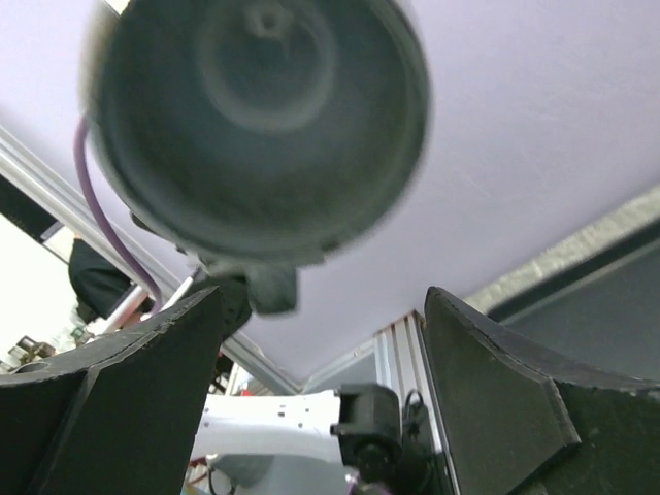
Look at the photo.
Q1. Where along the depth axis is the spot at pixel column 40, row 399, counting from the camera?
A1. about 2.3 in

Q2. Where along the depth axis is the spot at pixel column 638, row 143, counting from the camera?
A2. about 23.2 in

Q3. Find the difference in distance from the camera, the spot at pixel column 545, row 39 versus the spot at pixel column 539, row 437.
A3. about 18.5 in

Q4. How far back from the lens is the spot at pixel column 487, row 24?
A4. about 20.7 in

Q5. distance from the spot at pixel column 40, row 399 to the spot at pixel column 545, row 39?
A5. about 25.3 in

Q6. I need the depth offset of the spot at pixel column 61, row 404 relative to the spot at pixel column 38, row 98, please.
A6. about -21.0 in

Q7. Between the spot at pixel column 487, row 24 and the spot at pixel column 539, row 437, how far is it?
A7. about 23.1 in

